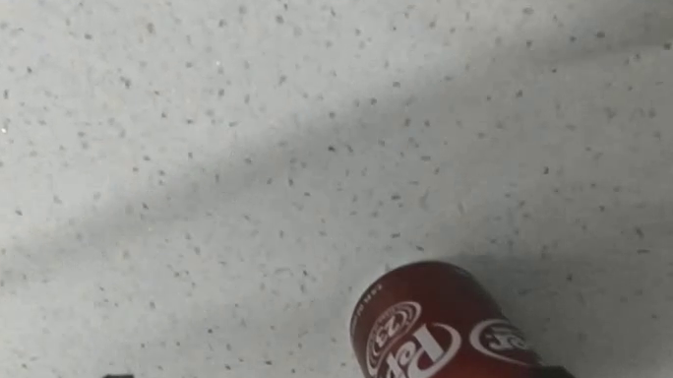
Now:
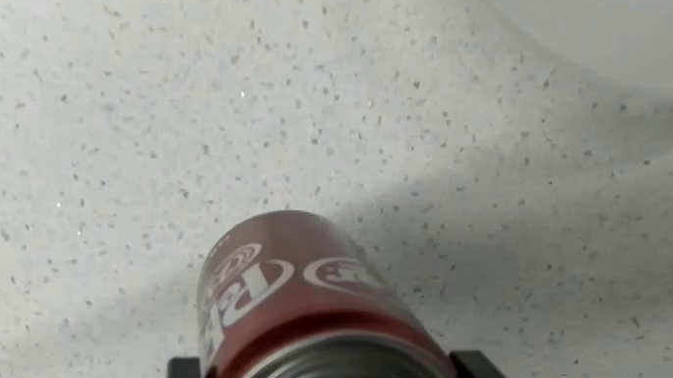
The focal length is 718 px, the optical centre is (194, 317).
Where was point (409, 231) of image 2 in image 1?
[387, 131]
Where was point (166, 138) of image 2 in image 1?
[102, 14]
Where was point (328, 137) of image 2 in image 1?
[294, 14]
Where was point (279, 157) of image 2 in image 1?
[237, 39]
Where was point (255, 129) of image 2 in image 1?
[207, 4]
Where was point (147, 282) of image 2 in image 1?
[85, 189]
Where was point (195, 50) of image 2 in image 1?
out of view
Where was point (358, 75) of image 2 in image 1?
out of view
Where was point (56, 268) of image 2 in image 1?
out of view
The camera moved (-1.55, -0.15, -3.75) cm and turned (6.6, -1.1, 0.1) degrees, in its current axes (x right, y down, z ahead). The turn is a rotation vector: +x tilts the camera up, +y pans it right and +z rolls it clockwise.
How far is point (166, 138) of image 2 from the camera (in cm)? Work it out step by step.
Same point in image 1: (102, 14)
Lens distortion: small
Without the rotation = (102, 14) rotated by (-6.6, 1.1, -0.1) degrees = (119, 108)
Parallax in x = 119 − 166 = -47 px
Pixels from centre = 119 − 194 = -75 px
Depth = (focal length × move right − pixels from centre × move ahead) / parallax = (718 × (-1.55) − (-75) × (-3.75)) / (-47) = (-1112.9 − 281.25) / (-47) = -1394.15 / (-47) = 29.7 cm
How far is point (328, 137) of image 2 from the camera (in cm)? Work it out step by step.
Same point in image 1: (294, 14)
Lens distortion: small
Without the rotation = (294, 14) rotated by (-6.6, 1.1, -0.1) degrees = (303, 106)
Parallax in y = 106 − 137 = -31 px
Pixels from centre = 106 − 317 = -211 px
Depth = (focal length × move down − pixels from centre × move ahead) / parallax = (718 × (-0.15) − (-211) × (-3.75)) / (-31) = (-107.7 − 791.25) / (-31) = -898.95 / (-31) = 29.0 cm
